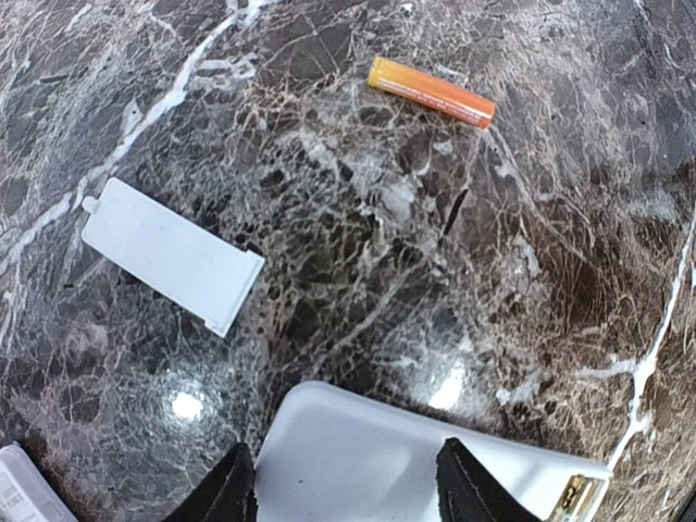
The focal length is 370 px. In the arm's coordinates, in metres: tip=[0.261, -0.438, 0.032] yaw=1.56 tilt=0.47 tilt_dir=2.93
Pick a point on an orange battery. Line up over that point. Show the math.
Orange battery: at (389, 76)
Going straight down, the gripper lands at: (347, 456)
Gap right in the picture ≈ 0.016 m
Gap up in the picture ≈ 0.112 m
Picture right, in the arm's axes = (cos(yaw), sin(yaw)) = (cos(1.56), sin(1.56)) = (0.011, 1.000)
Picture up, in the arm's axes = (-sin(yaw), cos(yaw)) = (-1.000, 0.011)
Move = gap right × picture right + gap up × picture up = 0.016 × (0.011, 1.000) + 0.112 × (-1.000, 0.011) = (-0.112, 0.017) m
Target = tip + move = (0.261, -0.438) + (-0.112, 0.017) = (0.149, -0.421) m
Distance to move = √((-0.112)² + 0.017²) = 0.113 m
Lined up before the move (within 0.02 m)? 0.113 ≥ 0.02, so no
